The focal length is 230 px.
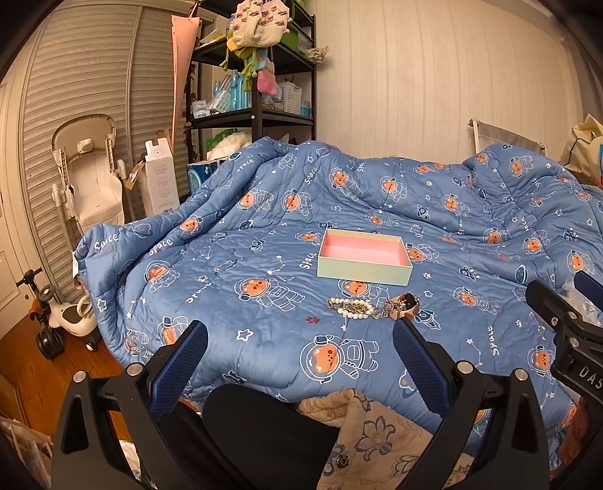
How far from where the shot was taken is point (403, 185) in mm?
751

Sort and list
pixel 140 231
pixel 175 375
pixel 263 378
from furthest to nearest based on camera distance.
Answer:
pixel 140 231, pixel 263 378, pixel 175 375

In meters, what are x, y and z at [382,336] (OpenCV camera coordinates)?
(0.127, 0.127, 0.327)

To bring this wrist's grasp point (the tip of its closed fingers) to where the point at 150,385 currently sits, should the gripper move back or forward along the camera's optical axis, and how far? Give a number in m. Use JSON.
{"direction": "back", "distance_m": 0.073}

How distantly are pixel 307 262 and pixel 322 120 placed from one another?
1.407 metres

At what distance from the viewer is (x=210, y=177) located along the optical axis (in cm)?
74.5

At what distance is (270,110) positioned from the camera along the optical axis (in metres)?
0.957

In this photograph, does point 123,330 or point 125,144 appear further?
point 125,144

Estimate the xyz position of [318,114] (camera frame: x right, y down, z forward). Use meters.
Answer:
(0.132, -1.033, 1.490)

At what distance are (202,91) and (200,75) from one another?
172mm

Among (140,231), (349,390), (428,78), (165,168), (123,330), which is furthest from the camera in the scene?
(428,78)

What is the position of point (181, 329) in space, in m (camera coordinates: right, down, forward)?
(-0.200, 0.127, 0.337)

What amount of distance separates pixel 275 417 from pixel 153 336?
276 millimetres

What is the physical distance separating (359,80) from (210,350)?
5.709ft

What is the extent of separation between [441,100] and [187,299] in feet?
5.725

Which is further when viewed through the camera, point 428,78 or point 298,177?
point 428,78

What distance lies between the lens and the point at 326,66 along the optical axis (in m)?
1.273

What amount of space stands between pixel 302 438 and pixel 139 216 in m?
1.579

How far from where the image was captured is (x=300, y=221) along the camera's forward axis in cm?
72.9

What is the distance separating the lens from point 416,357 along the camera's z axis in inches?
3.22

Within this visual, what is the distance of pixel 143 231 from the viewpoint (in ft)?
1.542

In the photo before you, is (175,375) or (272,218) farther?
(272,218)

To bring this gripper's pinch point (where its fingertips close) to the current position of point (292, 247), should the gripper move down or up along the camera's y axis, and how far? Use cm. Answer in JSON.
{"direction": "up", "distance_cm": 5.2}

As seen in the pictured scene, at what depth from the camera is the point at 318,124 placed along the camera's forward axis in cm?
152.7

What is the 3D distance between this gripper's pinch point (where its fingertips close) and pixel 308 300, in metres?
0.277

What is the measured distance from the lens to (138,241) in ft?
1.482

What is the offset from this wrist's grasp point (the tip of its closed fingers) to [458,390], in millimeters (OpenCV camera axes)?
(53, 11, -77)
